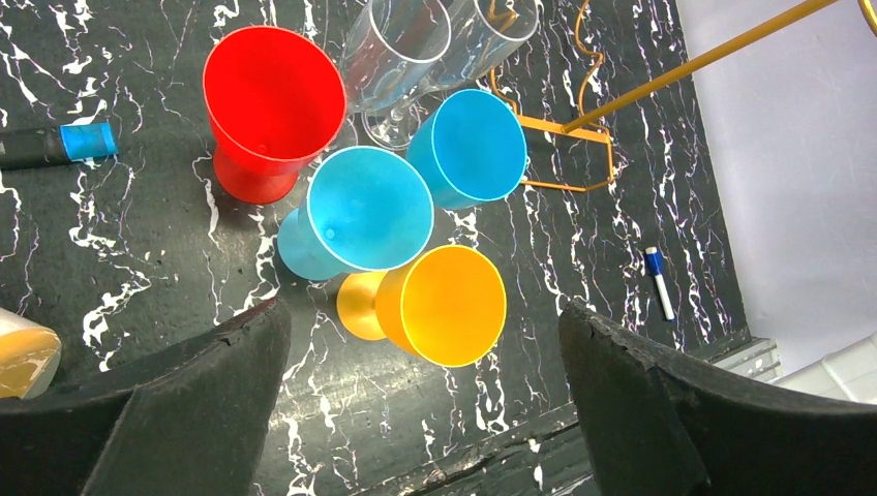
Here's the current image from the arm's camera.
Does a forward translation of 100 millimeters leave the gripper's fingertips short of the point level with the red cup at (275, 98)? Yep.
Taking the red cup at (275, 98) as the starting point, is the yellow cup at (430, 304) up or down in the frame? Down.
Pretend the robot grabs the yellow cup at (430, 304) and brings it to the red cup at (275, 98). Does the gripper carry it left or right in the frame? Left.
